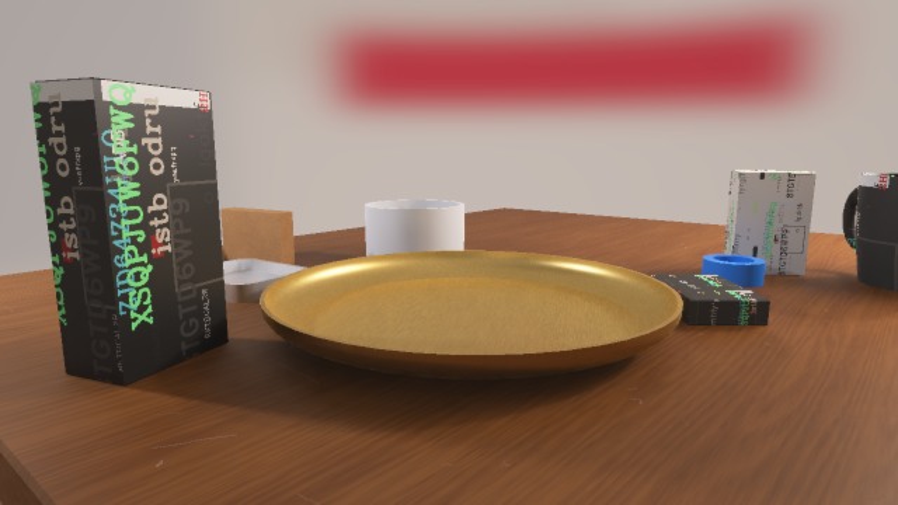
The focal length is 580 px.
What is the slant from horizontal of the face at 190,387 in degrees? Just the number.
0
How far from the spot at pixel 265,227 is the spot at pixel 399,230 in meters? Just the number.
0.125
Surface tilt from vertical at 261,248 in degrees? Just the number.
0
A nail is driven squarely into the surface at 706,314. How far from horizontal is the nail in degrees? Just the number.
0
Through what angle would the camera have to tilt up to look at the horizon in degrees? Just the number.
10
